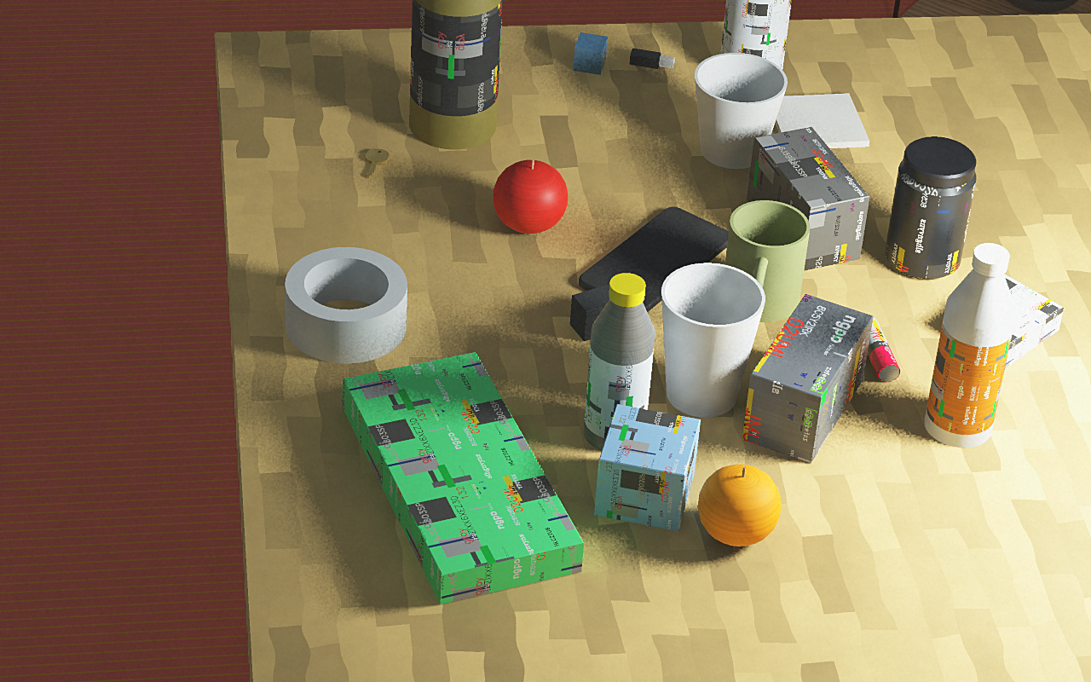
Find the distance between the roll of tape and the camera.
a: 239 centimeters
b: 509 centimeters
c: 1085 centimeters
d: 112 centimeters
Answer: a
Check whether the roll of tape measures more than 20 centimeters from side to side.
a: Yes
b: No
Answer: b
Before I do anything, I need to know how wide the cup at <736, 105> is.
a: 8 centimeters
b: 4 centimeters
c: 2 centimeters
d: 15 centimeters
Answer: a
The cup at <736, 105>: how long?
a: 7 centimeters
b: 12 centimeters
c: 4 centimeters
Answer: b
